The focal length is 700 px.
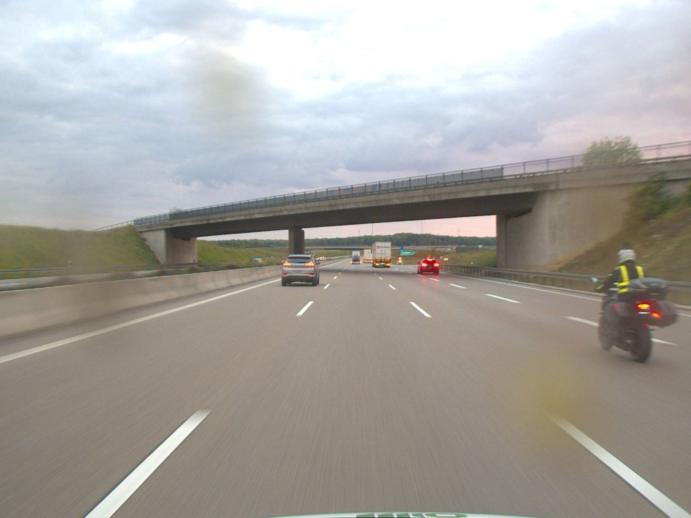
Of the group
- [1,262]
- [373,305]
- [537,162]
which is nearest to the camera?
[373,305]

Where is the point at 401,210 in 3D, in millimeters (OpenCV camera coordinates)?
(5657, -4673, 69523)

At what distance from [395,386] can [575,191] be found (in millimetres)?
44812

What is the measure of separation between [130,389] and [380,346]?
4.83m

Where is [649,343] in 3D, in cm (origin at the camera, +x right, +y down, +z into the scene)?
(430, 115, 970)

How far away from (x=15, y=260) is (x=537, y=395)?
65242mm

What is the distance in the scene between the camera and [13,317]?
13.4 m

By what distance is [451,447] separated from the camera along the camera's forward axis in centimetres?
556

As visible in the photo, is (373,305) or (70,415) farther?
(373,305)

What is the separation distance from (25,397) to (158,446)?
2.68 m

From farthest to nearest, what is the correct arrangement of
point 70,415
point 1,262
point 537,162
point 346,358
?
point 1,262 > point 537,162 > point 346,358 > point 70,415

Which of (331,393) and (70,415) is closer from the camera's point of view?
(70,415)

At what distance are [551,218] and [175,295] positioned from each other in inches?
1355

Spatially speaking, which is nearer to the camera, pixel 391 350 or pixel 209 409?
pixel 209 409

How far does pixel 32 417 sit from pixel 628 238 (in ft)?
134

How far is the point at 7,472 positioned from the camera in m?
4.92

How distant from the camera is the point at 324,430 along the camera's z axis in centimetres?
618

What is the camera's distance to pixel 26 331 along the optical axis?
13.6 meters

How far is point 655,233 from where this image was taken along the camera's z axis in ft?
127

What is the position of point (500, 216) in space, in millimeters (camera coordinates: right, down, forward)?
(15553, -4006, 69307)

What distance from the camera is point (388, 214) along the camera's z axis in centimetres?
7177

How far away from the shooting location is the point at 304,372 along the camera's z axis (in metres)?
9.09

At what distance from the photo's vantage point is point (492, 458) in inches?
207
